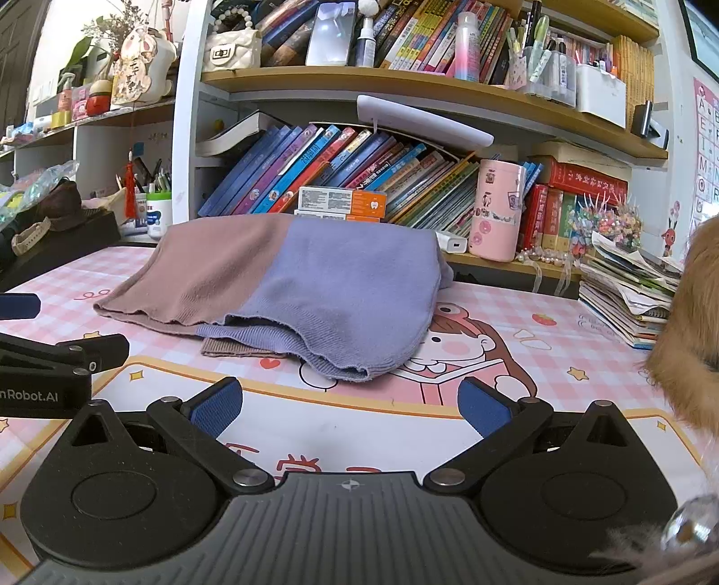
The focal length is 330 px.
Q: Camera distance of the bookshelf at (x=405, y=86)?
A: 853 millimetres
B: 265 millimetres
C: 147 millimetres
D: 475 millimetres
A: D: 475 millimetres
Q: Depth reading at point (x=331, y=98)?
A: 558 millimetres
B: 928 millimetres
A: A: 558 millimetres
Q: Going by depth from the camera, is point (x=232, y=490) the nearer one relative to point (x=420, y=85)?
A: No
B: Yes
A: B: Yes
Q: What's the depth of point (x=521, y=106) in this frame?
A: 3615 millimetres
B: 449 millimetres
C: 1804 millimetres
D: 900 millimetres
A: B: 449 millimetres
